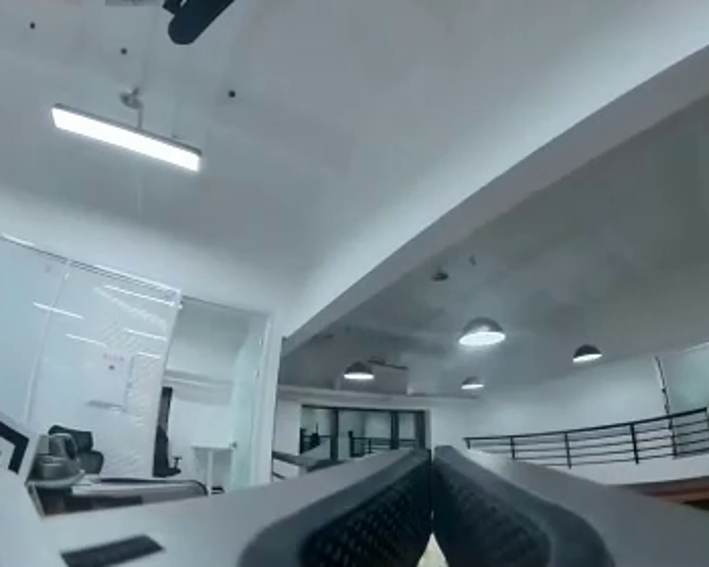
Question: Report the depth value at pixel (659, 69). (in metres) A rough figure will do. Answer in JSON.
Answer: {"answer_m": 0.59}

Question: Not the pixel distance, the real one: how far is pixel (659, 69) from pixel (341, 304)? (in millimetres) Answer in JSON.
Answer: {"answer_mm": 2401}

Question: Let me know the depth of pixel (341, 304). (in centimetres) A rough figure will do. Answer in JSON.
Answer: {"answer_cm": 252}

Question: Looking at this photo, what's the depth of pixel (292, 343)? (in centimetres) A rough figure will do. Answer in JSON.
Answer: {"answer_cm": 350}

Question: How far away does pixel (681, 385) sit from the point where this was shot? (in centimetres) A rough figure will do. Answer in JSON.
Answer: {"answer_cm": 389}

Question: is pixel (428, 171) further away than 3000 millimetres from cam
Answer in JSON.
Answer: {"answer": false}

